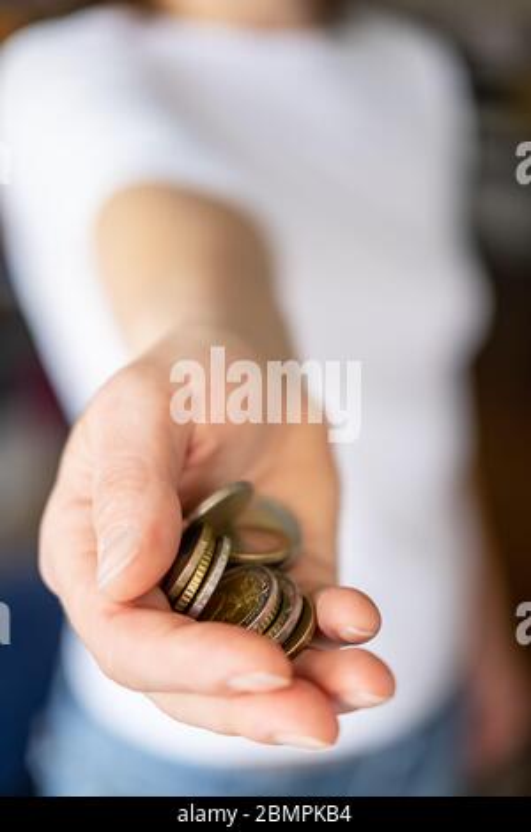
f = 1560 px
what depth is the spot at pixel (x=9, y=478) at
(in cm) A rough figure will do. Leave out the unit.
62

distance camera the spot at pixel (x=310, y=489)
(in cm) A rough figure will do. Leave out the unit.
51

The silver coin at (x=211, y=577) is how far from the camera? (in cm) A rough figure will do. Leave out the unit.
42

